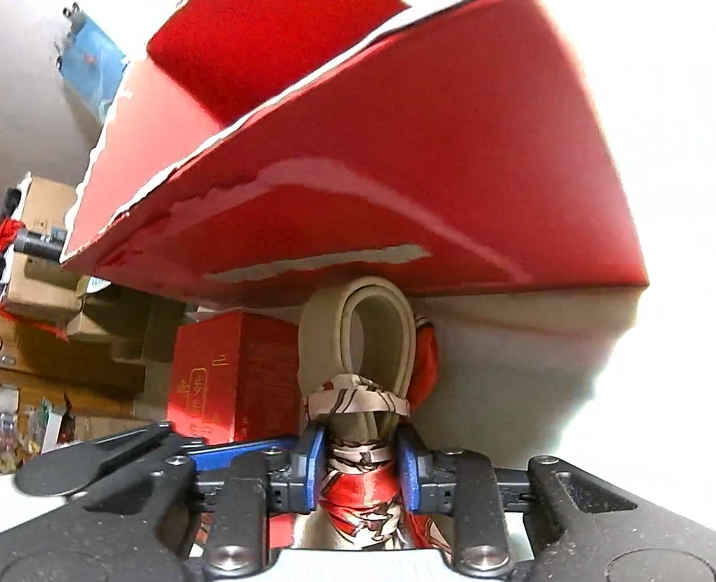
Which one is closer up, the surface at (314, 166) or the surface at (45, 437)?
The surface at (314, 166).

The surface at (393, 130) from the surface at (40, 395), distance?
101.9 inches.

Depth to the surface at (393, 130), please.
3.3 inches.

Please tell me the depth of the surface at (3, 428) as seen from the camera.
69.2 inches.

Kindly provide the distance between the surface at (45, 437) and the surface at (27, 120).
59.9 inches.

